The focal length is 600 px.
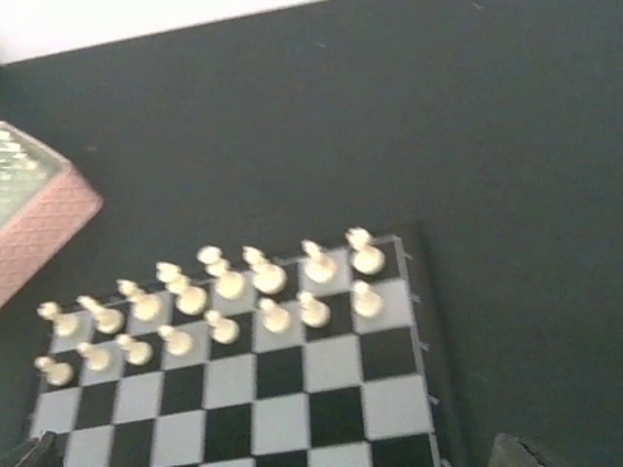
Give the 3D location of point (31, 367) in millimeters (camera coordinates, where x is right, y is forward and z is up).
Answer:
(-212, 426, -101)

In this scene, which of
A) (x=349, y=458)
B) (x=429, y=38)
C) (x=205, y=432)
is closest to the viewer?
(x=349, y=458)

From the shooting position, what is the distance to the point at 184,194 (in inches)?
19.51

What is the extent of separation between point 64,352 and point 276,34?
379mm

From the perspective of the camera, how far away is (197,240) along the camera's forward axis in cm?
45.5

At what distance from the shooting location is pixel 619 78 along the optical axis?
16.77 inches

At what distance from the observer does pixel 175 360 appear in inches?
14.50

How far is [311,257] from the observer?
360mm

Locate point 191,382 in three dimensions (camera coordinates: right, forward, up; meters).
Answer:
(-0.073, 0.353, -0.091)

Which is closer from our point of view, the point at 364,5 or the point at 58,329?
the point at 58,329

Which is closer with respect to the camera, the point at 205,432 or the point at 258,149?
the point at 205,432

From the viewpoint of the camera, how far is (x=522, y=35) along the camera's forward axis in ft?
1.59

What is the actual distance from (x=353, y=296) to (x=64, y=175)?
280 millimetres

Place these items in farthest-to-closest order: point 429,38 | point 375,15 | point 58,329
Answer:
point 375,15 → point 429,38 → point 58,329

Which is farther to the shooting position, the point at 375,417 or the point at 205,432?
the point at 205,432

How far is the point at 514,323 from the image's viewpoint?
33.4cm

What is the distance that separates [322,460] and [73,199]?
32.5 cm

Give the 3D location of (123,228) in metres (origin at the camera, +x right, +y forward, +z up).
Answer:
(-0.160, 0.493, 0.004)

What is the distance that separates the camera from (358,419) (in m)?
0.31

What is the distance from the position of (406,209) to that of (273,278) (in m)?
0.10

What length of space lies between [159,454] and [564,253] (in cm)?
26.0

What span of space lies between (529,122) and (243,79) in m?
0.27

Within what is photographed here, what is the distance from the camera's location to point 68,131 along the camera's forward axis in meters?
0.63
